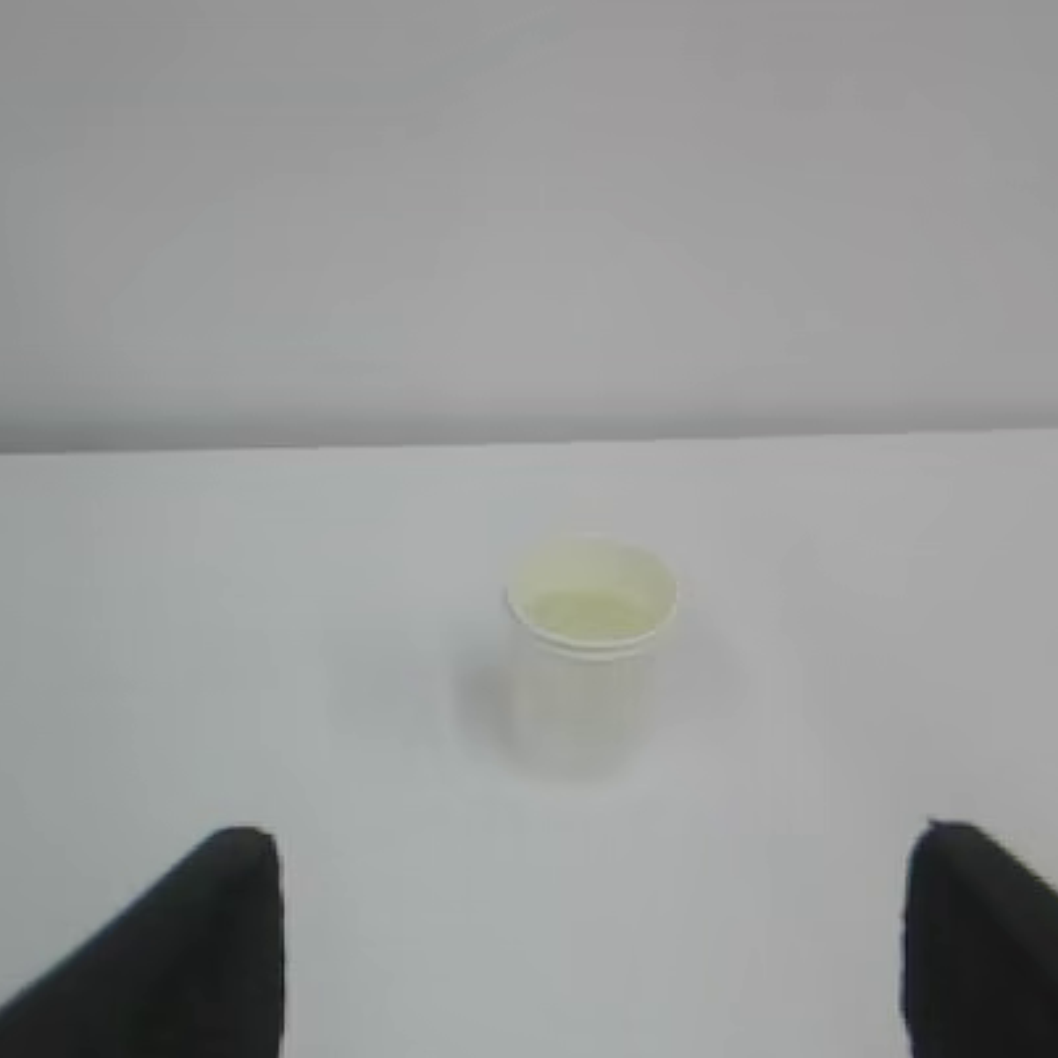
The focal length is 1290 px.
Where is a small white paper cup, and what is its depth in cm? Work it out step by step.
Location: (590, 598)
Endpoints: (592, 538), (592, 775)
Size in pixels = 775 - 538 = 237 px
True size: about 9.8 cm
Distance = focal length * true size / size in pixels = 1290 * 9.8 / 237 = 53.3 cm
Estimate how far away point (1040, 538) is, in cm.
68.8
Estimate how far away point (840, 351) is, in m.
0.777
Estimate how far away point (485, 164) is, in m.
0.677
